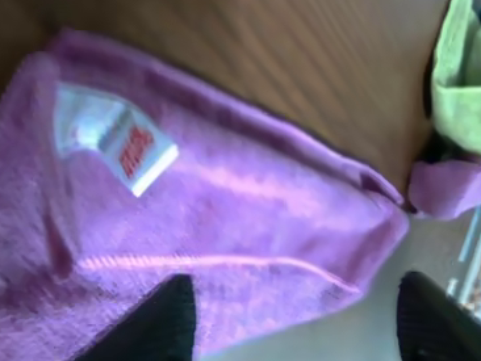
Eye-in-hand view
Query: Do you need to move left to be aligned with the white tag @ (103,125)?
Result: yes
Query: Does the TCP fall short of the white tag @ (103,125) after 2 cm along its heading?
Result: yes
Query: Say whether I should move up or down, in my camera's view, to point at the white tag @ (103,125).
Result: Up, as the camera sees it.
